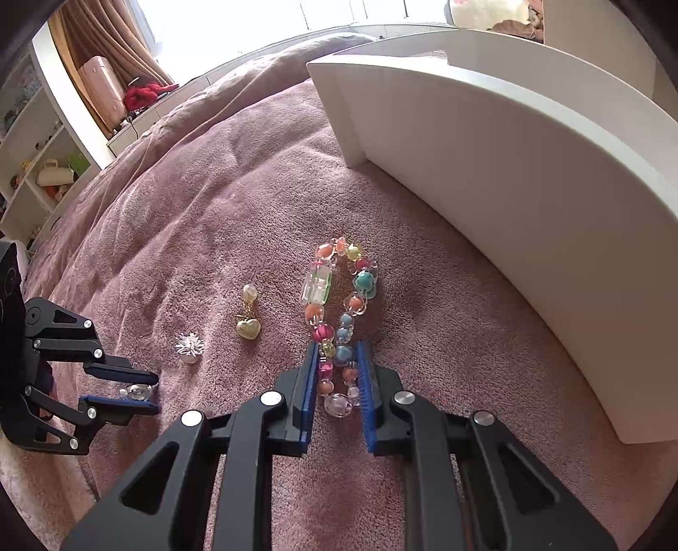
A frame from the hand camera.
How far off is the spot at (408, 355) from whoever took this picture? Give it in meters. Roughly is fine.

The camera is separated from the spot at (408, 355) by 0.11m.

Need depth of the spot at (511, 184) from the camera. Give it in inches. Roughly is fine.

The range from the camera to the spot at (511, 184) is 3in.

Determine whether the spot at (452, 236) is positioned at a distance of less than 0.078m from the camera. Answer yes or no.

No.

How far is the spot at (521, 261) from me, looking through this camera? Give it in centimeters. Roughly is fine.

The spot at (521, 261) is at a depth of 10cm.

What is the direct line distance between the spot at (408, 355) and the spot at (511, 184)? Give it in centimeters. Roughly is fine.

The 3D distance between the spot at (408, 355) and the spot at (511, 184) comes to 9cm.

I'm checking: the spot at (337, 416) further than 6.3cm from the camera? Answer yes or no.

Yes.

